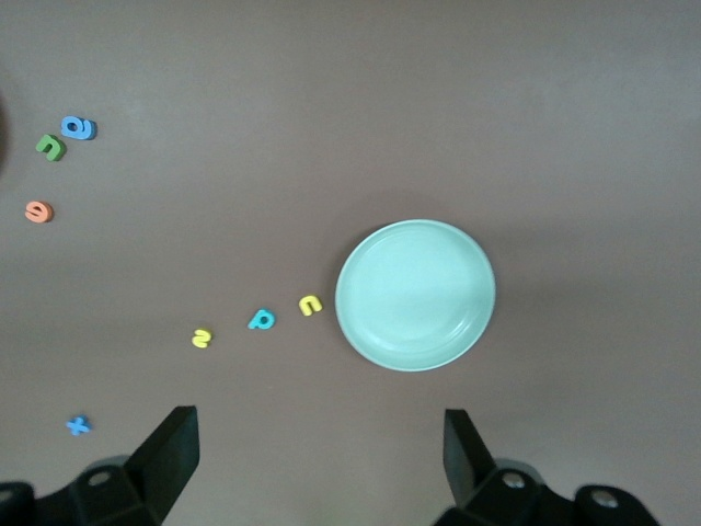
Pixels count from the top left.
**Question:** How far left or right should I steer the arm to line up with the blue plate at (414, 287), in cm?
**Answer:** Looks like 9.3 cm right.

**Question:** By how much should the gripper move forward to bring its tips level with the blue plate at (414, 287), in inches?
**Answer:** That'd be 15.1 in.

